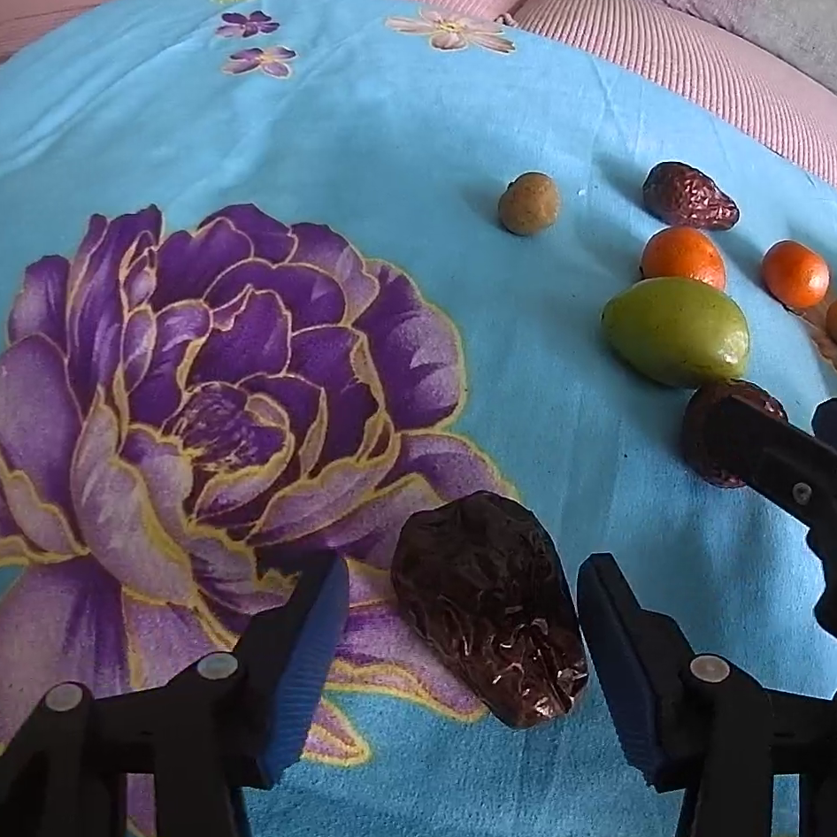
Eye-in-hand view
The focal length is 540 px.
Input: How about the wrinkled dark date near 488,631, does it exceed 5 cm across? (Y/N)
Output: N
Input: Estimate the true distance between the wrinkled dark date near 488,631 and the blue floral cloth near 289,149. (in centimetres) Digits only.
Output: 19.7
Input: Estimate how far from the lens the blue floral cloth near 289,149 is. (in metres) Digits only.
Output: 0.199
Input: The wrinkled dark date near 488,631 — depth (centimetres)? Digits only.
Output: 10.5
